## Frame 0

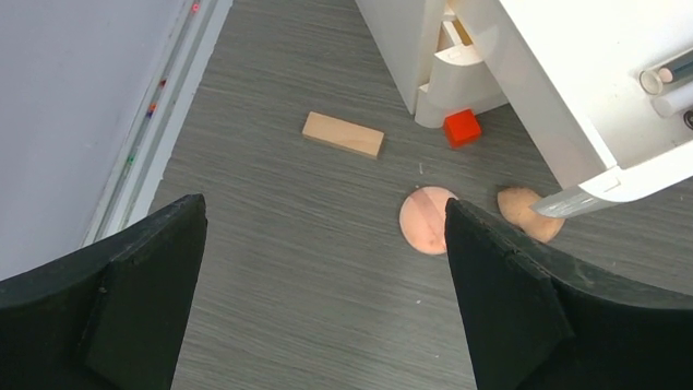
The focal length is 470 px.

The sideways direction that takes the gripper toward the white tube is right.
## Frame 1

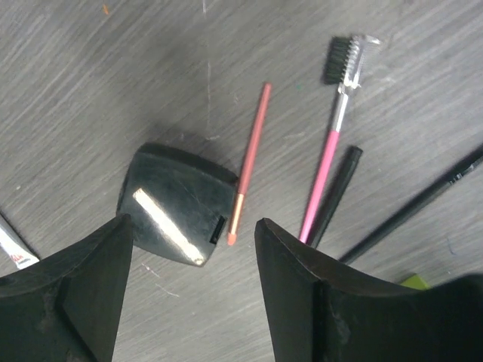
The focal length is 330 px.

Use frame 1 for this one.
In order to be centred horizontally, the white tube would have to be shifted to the right.
